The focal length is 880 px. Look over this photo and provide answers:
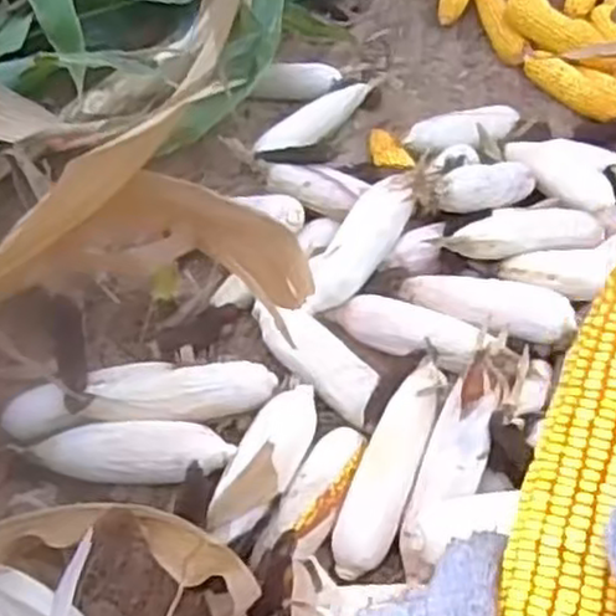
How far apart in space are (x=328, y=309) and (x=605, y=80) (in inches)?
26.57

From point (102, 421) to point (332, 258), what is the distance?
1.033 ft

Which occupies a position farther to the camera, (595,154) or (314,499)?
(595,154)

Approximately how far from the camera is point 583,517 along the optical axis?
33.4 centimetres

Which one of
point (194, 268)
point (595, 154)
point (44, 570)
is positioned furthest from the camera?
point (595, 154)

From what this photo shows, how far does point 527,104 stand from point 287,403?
72.5 centimetres

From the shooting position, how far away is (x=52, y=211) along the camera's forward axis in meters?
0.65

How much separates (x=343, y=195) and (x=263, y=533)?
1.452ft

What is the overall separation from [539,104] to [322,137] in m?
0.38

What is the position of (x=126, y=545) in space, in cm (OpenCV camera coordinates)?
(-18.2, 23.8, 89.6)

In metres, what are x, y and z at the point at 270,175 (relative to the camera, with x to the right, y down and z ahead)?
(-0.048, -0.167, 1.110)

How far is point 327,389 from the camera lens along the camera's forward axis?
0.94 m

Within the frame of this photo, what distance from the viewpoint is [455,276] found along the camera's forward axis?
1.02m

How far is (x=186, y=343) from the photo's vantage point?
1.02 metres

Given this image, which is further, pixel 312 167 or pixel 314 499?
pixel 312 167

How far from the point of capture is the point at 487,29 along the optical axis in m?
1.46

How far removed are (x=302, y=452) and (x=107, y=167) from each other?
1.228ft

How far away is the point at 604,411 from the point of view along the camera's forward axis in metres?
0.34

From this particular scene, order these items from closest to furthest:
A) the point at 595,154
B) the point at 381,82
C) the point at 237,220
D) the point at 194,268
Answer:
the point at 237,220 → the point at 194,268 → the point at 595,154 → the point at 381,82

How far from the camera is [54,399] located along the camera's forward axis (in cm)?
95.5

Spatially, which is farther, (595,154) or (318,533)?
(595,154)

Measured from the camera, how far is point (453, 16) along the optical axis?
4.838 feet

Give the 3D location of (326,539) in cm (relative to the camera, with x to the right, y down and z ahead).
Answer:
(1.8, 22.3, 85.7)
